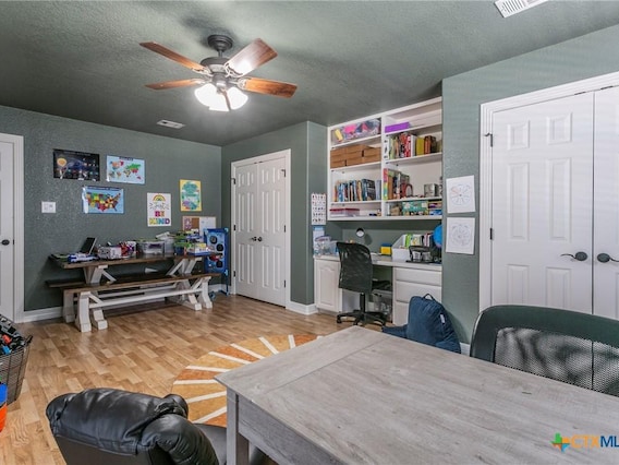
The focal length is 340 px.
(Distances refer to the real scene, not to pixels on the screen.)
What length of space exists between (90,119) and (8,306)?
7.82 ft

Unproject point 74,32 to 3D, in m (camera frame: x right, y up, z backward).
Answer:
(-1.57, 1.34, -2.18)

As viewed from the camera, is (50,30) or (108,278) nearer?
(50,30)

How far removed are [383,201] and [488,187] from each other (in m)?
1.26

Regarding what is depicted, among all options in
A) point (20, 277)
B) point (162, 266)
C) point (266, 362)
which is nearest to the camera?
point (266, 362)

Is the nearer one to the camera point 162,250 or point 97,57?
point 97,57

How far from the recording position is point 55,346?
3.01 metres

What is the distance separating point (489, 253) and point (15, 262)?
4.93m

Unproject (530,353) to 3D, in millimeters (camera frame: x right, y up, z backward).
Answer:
(714, -391, -1120)

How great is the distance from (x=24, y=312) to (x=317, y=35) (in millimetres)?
4341

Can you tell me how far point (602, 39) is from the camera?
2.35 m

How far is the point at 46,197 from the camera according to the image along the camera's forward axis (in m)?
3.92

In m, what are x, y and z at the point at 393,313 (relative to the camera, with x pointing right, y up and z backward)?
(0.89, -0.86, -3.59)

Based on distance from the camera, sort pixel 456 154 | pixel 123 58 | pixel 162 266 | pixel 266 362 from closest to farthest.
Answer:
pixel 266 362
pixel 123 58
pixel 456 154
pixel 162 266

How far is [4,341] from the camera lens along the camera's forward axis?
2.13 m

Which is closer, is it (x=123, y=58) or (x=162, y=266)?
(x=123, y=58)

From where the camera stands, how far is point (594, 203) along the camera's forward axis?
2.40 metres

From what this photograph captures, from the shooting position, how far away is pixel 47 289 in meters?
3.92

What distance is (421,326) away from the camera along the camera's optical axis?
2.88 m

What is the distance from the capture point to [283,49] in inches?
96.7

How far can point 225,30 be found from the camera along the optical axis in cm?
221

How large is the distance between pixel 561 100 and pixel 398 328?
2.18m

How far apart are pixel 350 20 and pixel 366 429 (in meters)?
2.25
